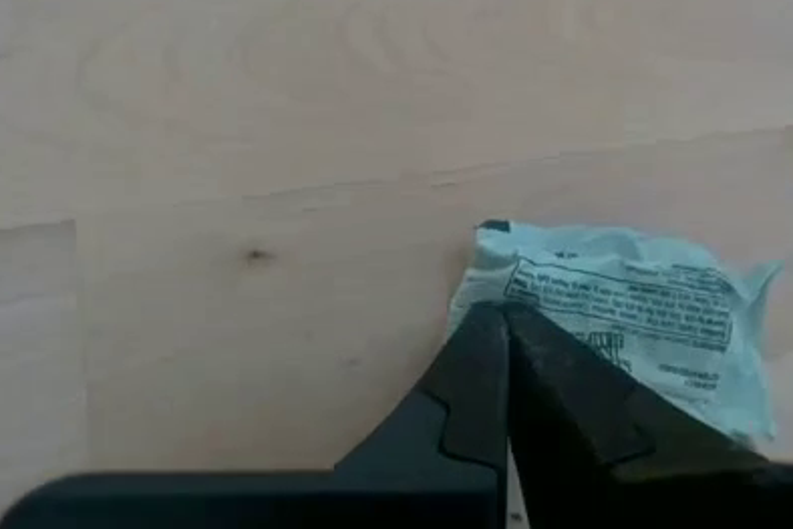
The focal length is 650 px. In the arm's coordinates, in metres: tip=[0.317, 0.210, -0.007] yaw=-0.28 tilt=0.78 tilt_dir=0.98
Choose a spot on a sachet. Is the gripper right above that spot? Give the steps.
Sachet: at (643, 314)
Where the gripper would land: (490, 327)
Gap right in the picture: about 0.027 m
Gap up in the picture: about 0.003 m
Picture right, in the arm's axes = (cos(yaw), sin(yaw)) = (cos(-0.28), sin(-0.28)) = (0.961, -0.276)
Picture up, in the arm's axes = (-sin(yaw), cos(yaw)) = (0.276, 0.961)
Move = gap right * picture right + gap up * picture up = 0.027 * (0.961, -0.276) + 0.003 * (0.276, 0.961) = (0.027, -0.005) m
Goal = tip + move = (0.317, 0.210) + (0.027, -0.005) = (0.344, 0.205) m
Distance to move = sqrt(0.027^2 + (-0.005)^2) = 0.027 m
Lined up (within 0.02 m)? 0.027 >= 0.02, so no
